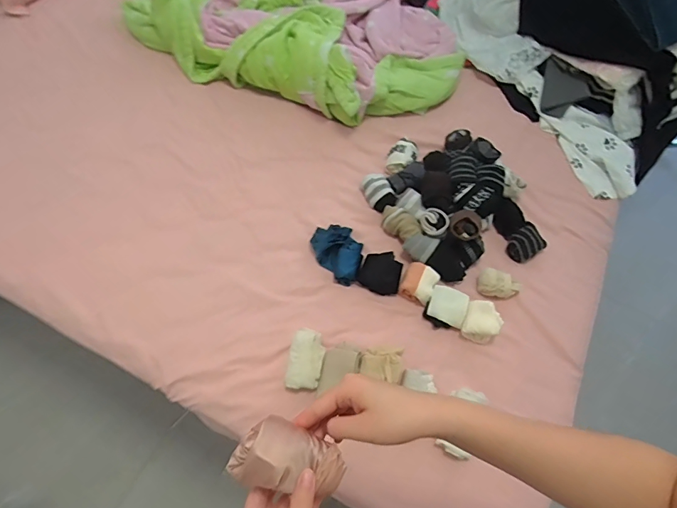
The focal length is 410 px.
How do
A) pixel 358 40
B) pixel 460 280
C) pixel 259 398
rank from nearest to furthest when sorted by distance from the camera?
pixel 259 398 → pixel 460 280 → pixel 358 40

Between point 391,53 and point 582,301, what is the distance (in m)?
0.732

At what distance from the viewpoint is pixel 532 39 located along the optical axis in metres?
1.057

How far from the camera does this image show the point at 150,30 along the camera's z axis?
3.371 feet

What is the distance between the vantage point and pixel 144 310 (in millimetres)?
763

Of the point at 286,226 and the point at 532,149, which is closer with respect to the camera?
the point at 286,226

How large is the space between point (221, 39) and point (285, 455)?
98.3 cm

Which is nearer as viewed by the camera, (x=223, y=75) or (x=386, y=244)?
(x=386, y=244)

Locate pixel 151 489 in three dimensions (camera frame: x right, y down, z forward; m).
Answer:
(-0.621, 0.785, 1.373)

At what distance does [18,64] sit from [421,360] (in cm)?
117.1

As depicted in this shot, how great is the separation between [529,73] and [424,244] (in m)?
0.601

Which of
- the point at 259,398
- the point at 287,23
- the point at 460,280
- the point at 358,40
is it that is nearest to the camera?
the point at 259,398

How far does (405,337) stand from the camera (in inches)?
30.53

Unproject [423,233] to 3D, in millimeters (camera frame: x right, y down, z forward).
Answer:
(171, -42, 832)

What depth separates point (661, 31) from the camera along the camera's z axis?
869 millimetres

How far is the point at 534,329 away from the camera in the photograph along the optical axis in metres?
0.804

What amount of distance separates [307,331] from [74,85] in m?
0.856

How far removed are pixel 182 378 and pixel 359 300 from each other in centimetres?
35.2

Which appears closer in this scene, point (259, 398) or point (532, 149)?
point (259, 398)

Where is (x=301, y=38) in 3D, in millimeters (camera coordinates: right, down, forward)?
(-82, -483, 926)

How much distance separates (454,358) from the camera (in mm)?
767

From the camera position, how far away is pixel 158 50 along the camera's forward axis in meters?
1.073

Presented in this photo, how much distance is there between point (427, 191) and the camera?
2.875ft
